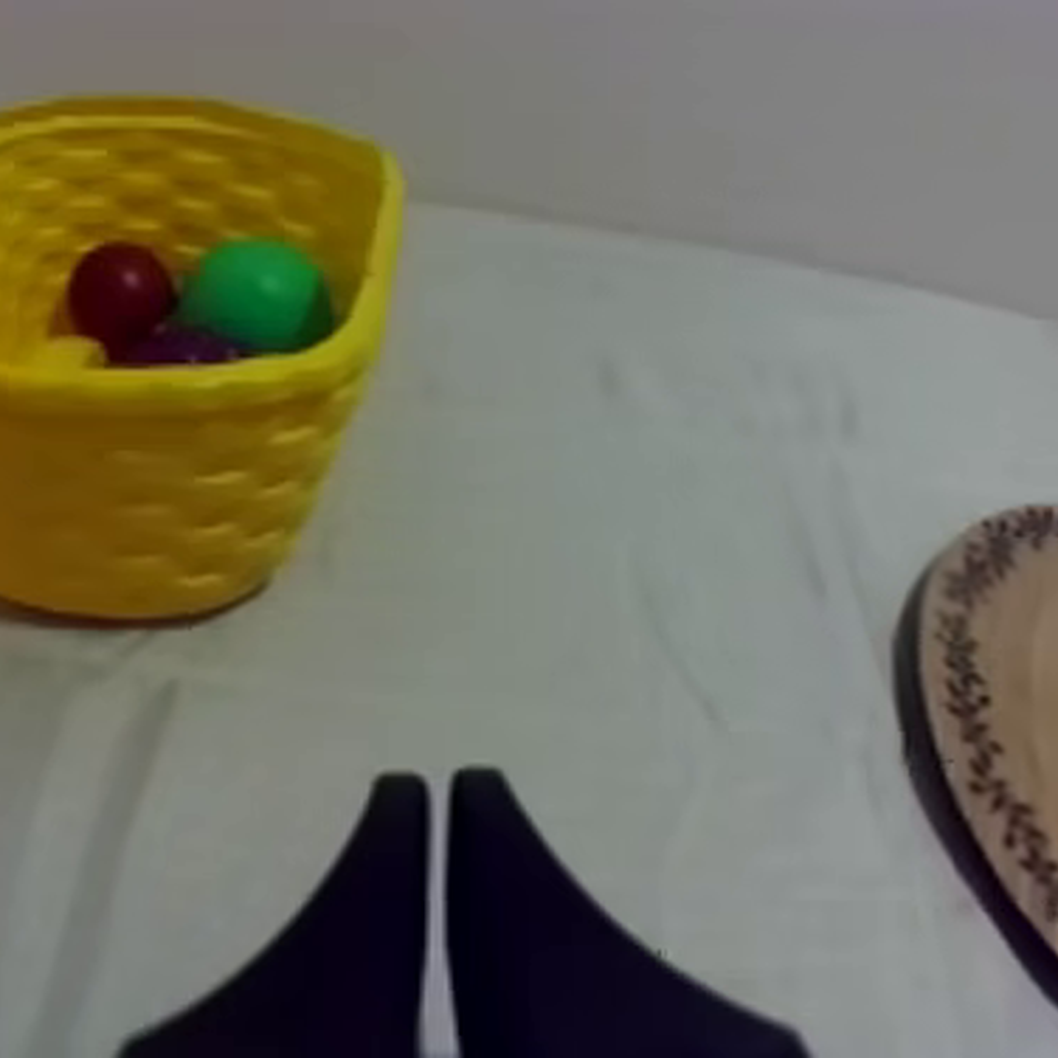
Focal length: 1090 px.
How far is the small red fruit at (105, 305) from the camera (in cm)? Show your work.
Physical size ≈ 4.8 cm
Edge pixels: (78, 333), (156, 255)
Apparent size = √((156 − 78)² + (333 − 255)²) = 110 px
Depth = focal length × physical size / apparent size = 1090 × 4.8 / 110 = 47.6 cm
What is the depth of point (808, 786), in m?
0.338
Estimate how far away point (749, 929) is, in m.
0.296
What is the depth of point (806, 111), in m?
0.584
